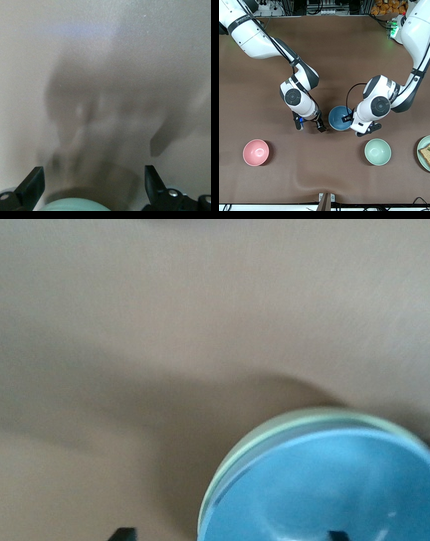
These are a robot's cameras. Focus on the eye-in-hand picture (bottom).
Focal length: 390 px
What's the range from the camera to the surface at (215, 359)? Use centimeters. The surface at (215, 359) sits about 22.4 centimeters away.
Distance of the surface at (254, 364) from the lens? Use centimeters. Its depth is about 22.4 centimeters.
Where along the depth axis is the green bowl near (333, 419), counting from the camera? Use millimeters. The green bowl near (333, 419) sits about 182 millimeters away.
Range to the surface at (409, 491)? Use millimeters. Roughly 200 millimeters from the viewpoint.
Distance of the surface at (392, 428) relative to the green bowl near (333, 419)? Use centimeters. 5.1 centimeters or so.
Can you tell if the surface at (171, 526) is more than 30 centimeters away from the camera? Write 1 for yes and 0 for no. 0
